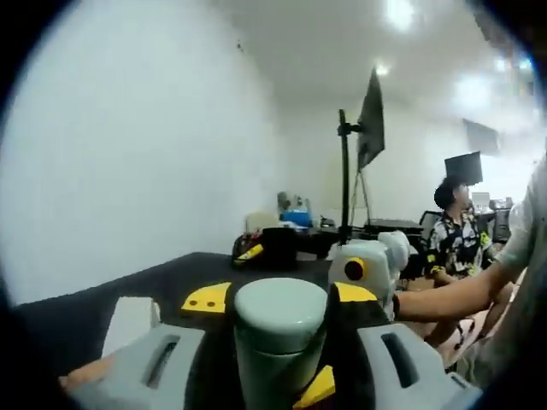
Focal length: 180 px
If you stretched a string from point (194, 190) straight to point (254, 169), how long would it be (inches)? 31.0 inches.
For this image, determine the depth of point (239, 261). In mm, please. 584 millimetres.
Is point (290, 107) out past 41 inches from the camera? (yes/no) Yes.
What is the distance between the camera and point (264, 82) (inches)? 68.3 inches.
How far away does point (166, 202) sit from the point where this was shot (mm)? 618 millimetres.
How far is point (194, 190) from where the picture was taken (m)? 0.792 metres.
